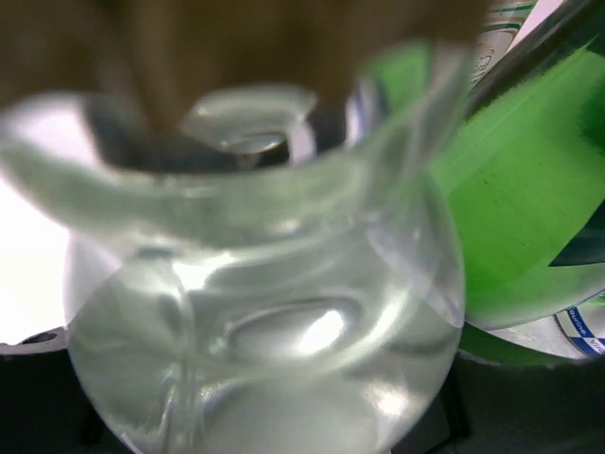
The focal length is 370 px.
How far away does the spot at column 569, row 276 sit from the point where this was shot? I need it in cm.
8.7 cm
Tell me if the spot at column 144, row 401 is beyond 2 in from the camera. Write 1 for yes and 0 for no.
0
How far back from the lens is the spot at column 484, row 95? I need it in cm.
9.1 cm
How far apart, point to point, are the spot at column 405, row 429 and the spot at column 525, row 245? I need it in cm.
7.4 cm
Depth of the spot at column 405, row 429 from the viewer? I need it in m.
0.029 m
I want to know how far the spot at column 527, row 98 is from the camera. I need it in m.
0.077 m
